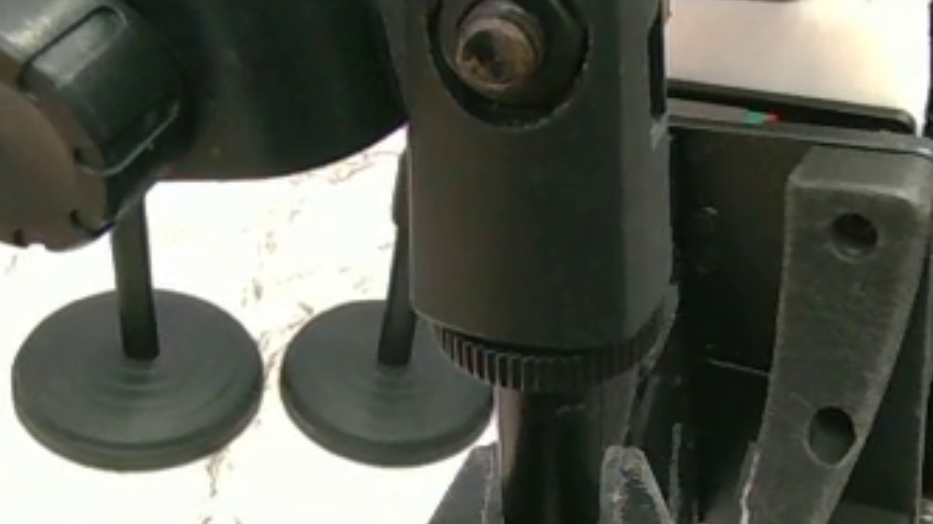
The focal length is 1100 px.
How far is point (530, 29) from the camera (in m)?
0.071
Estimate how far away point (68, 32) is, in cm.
7.4
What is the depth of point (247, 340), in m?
0.550
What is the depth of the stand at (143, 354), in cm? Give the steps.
Real size ≈ 10.5 cm
Opposite edges: (36, 441), (206, 304)
Size in pixels = √((206 - 36)² + (441 - 304)²) = 218 px
Distance = focal length × real size / size in pixels = 1100 × 10.5 / 218 = 53.0 cm
